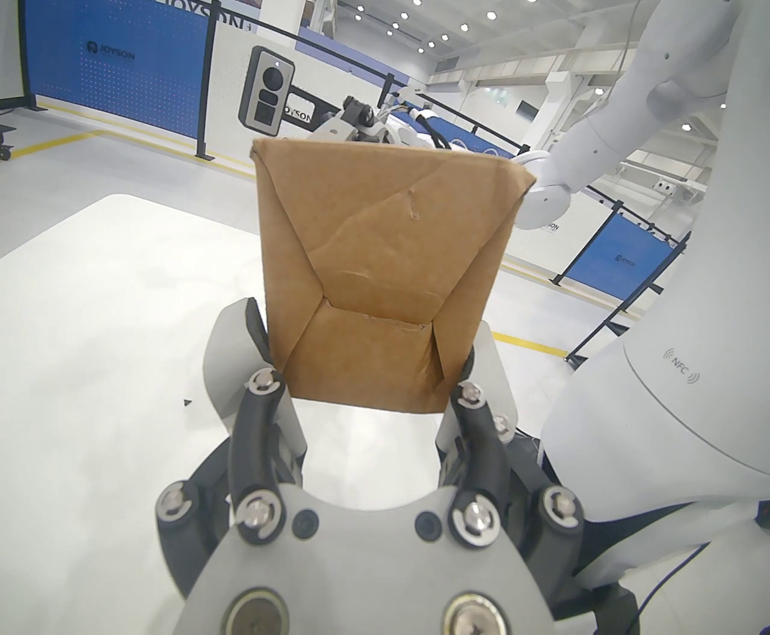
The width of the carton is 7 centimetres.
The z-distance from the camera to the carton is 9 centimetres.
